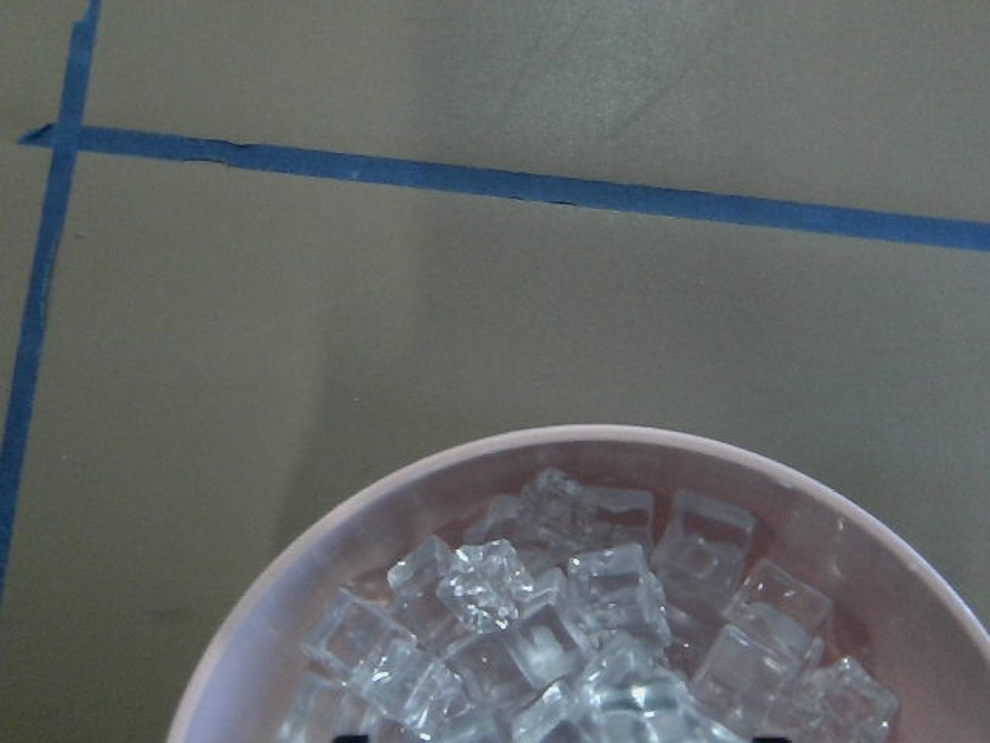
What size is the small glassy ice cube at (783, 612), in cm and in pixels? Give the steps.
Real size ≈ 2.3 cm
Edges: (743, 586), (814, 633)
Size in pixels = √((814 - 743)² + (633 - 586)²) = 85 px
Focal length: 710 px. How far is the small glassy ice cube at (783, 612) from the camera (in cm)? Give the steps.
Distance from the camera = focal length · real size / size in pixels = 710 · 2.3 / 85 = 19.2 cm
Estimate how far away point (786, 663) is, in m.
0.199
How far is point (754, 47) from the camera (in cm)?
26.2
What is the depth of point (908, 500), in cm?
25.0
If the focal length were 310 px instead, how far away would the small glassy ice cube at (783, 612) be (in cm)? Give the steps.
Distance from the camera = focal length · real size / size in pixels = 310 · 2.3 / 85 = 8.4 cm
